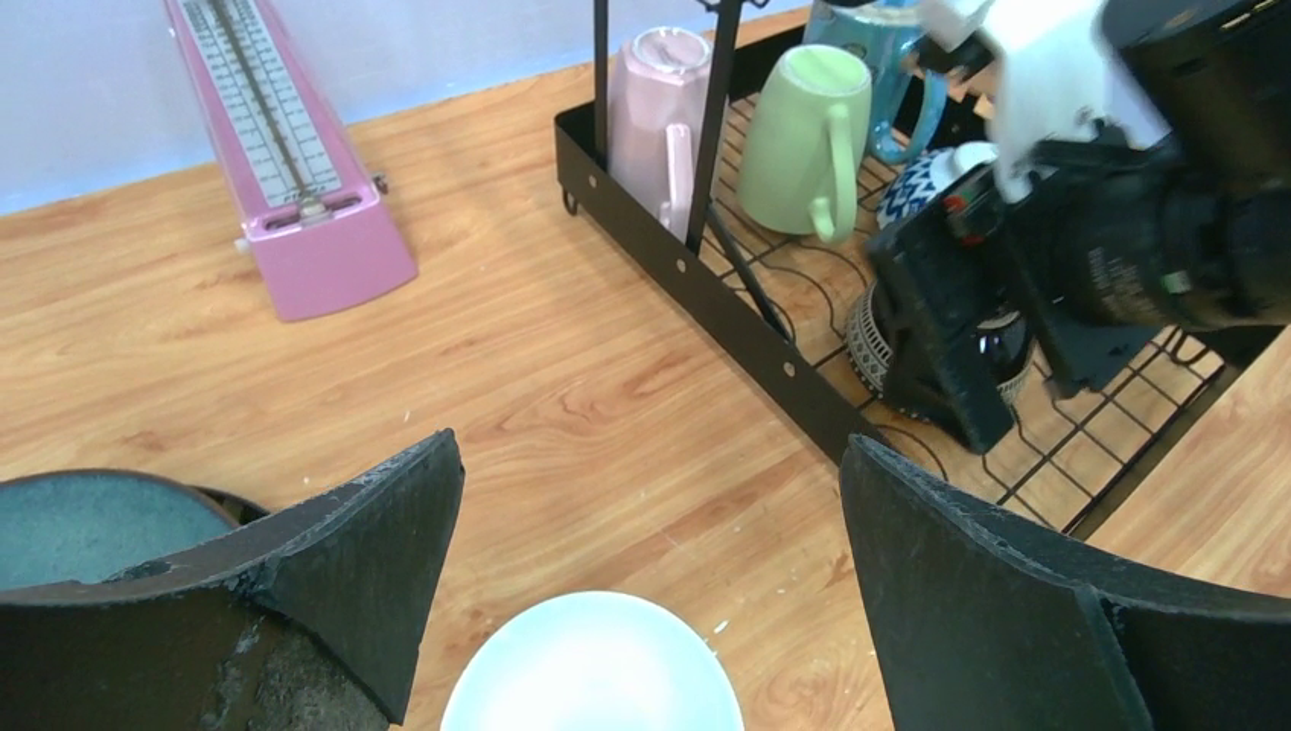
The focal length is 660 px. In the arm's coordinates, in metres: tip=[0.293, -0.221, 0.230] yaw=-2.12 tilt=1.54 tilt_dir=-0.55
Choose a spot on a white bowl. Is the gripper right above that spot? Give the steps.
White bowl: pixel (594, 663)
Going straight down, the gripper lands at: (634, 653)
Error right in the picture: about -0.018 m
Error up in the picture: about -0.002 m
Picture right, in the arm's axes = (cos(yaw), sin(yaw)) = (cos(-2.12), sin(-2.12)) = (-0.522, -0.853)
Picture up, in the arm's axes = (-sin(yaw), cos(yaw)) = (0.853, -0.522)
Move = error right * picture right + error up * picture up = -0.018 * (-0.522, -0.853) + (-0.002) * (0.853, -0.522) = (0.008, 0.016) m
New position = tip + move = (0.293, -0.221) + (0.008, 0.016) = (0.301, -0.205) m
Length of the move = sqrt(0.008^2 + 0.016^2) = 0.018 m
Lined up (within 0.02 m)? 0.018 < 0.02, so yes
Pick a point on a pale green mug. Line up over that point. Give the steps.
Pale green mug: pixel (804, 143)
Going straight down, the gripper lands at: (634, 653)
Error right in the picture: about 0.099 m
Error up in the picture: about 0.293 m
Picture right, in the arm's axes = (cos(yaw), sin(yaw)) = (cos(-2.12), sin(-2.12)) = (-0.522, -0.853)
Picture up, in the arm's axes = (-sin(yaw), cos(yaw)) = (0.853, -0.522)
Move = error right * picture right + error up * picture up = 0.099 * (-0.522, -0.853) + 0.293 * (0.853, -0.522) = (0.198, -0.237) m
New position = tip + move = (0.293, -0.221) + (0.198, -0.237) = (0.491, -0.458) m
Length of the move = sqrt(0.198^2 + (-0.237)^2) = 0.309 m
Lined up before the move (within 0.02 m)? 0.309 >= 0.02, so no
